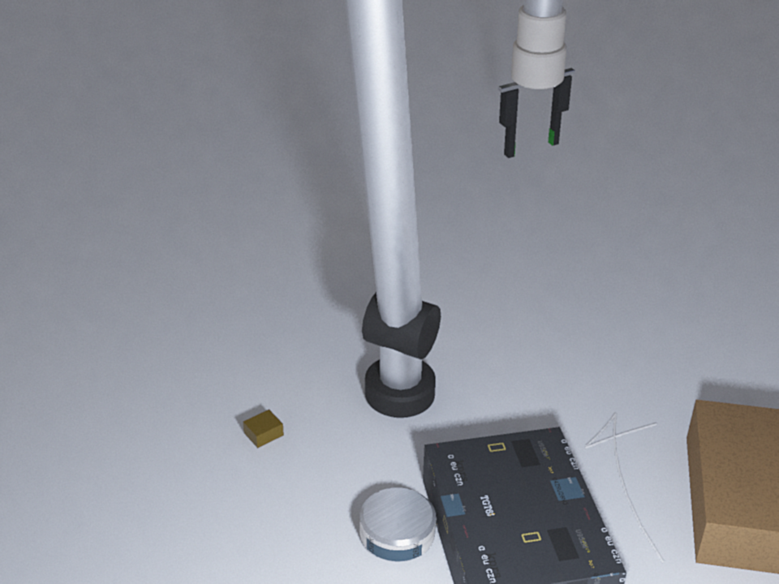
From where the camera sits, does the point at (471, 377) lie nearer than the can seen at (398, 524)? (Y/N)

N.

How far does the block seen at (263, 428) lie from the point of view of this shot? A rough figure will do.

It's roughly 1.4 meters from the lens.

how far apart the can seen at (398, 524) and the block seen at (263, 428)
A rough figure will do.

Roughly 0.2 meters.

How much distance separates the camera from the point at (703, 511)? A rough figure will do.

I'd estimate 1.2 meters.

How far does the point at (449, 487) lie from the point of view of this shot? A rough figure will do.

About 1.2 meters.

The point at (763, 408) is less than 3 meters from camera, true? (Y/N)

Y.

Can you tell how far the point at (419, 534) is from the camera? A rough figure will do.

It's 1.2 meters away.

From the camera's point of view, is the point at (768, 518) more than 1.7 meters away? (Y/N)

N.

